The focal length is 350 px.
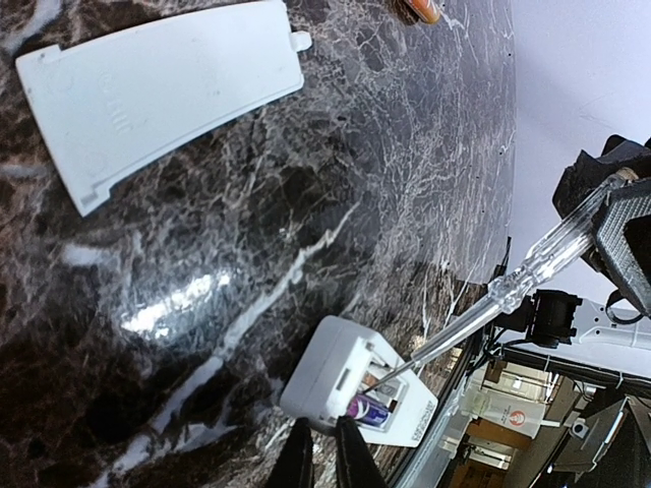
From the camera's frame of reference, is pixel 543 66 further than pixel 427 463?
Yes

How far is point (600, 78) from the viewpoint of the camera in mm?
432

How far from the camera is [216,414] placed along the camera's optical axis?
0.080m

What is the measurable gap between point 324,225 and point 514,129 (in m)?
0.542

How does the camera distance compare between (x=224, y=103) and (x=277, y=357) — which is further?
(x=277, y=357)

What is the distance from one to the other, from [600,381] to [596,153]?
0.525 meters

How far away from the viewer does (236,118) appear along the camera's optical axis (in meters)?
0.071

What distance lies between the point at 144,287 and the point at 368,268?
9.0 centimetres

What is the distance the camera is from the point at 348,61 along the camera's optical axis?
0.324ft

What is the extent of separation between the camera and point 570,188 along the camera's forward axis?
3.78 inches

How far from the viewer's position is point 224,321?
0.258 feet

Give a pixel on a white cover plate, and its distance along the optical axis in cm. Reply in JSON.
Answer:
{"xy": [163, 90], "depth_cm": 5.4}

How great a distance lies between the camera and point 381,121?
12.2 centimetres

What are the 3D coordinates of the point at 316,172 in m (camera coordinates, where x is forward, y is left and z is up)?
(0.097, 0.000, 0.021)

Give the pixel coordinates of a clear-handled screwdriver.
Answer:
(540, 262)

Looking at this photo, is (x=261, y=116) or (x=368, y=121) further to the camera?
(x=368, y=121)

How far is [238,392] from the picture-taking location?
8.6cm

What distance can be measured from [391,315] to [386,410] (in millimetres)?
51

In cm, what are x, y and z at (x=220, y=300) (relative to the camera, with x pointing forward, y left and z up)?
(7.6, 2.2, -1.2)
